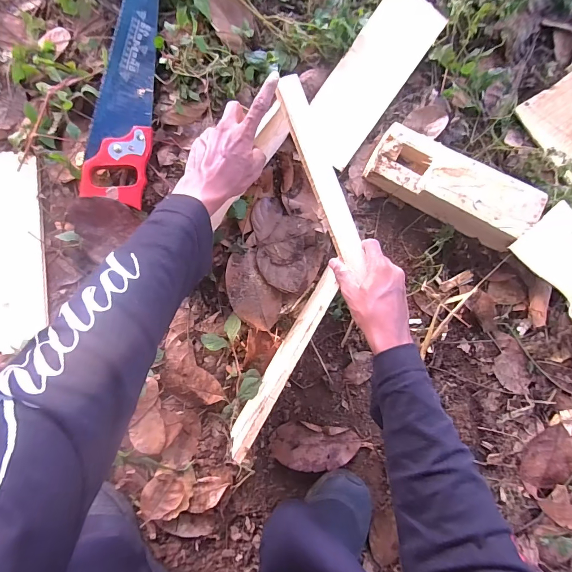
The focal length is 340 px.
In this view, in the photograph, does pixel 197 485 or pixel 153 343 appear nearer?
pixel 153 343

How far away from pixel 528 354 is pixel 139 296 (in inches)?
23.65

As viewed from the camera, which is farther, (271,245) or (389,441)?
(271,245)

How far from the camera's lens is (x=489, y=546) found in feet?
0.971

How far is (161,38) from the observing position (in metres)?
0.559

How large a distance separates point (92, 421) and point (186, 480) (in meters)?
0.356

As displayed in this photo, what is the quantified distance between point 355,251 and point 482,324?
0.291 metres

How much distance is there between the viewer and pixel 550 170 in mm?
555

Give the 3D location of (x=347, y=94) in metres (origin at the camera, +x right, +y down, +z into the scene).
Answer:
(0.105, -0.326, 0.581)

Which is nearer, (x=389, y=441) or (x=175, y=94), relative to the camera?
(x=389, y=441)

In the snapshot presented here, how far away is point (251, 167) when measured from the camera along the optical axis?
0.431m

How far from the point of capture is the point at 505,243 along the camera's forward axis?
1.761 ft

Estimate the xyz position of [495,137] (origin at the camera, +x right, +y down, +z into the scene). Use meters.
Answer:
(0.354, -0.251, 0.579)

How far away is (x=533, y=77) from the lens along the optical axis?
23.20 inches

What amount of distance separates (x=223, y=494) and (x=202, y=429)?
0.328 feet

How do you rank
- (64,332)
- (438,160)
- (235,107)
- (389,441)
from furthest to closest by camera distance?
(438,160) → (235,107) → (389,441) → (64,332)

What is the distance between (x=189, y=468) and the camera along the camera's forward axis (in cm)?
53.3

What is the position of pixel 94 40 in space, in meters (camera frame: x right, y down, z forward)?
(-0.307, -0.394, 0.548)

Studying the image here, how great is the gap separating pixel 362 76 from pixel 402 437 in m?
0.555

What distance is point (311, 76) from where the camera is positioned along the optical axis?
569 millimetres

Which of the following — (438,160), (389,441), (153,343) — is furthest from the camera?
(438,160)

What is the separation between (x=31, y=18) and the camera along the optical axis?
556mm

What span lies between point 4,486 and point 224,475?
1.323 ft
